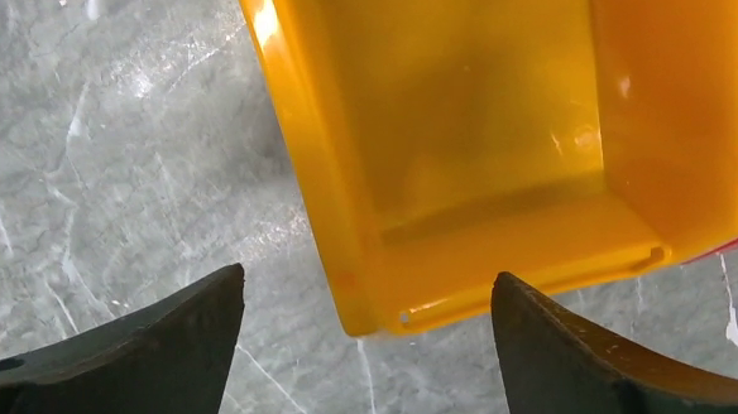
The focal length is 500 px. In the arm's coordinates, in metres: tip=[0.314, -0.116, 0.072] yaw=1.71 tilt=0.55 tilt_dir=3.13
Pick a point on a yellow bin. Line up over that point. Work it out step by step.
Yellow bin: pixel (535, 96)
Where the gripper would land: (366, 278)
Gap right in the image: about 0.068 m
Gap up in the image: about 0.048 m
Image right, in the arm's axes = (cos(yaw), sin(yaw)) = (cos(1.71), sin(1.71)) = (-0.139, 0.990)
Image up, in the arm's axes = (-sin(yaw), cos(yaw)) = (-0.990, -0.139)
Move = gap right * image right + gap up * image up = 0.068 * (-0.139, 0.990) + 0.048 * (-0.990, -0.139) = (-0.057, 0.061) m
New position = tip + move = (0.314, -0.116) + (-0.057, 0.061) = (0.257, -0.055) m
Distance to move = sqrt((-0.057)^2 + 0.061^2) = 0.083 m
Already lined up (within 0.02 m)? 0.083 >= 0.02, so no
